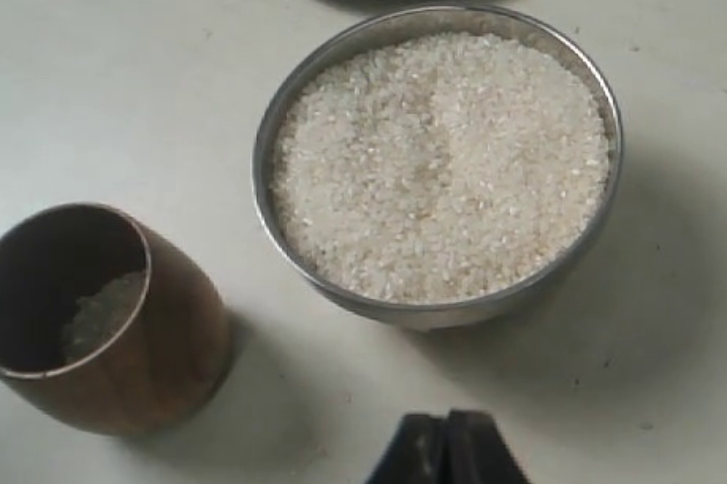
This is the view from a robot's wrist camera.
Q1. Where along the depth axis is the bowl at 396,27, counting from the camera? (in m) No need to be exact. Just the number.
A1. 0.32

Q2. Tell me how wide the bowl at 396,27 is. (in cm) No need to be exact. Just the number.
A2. 14

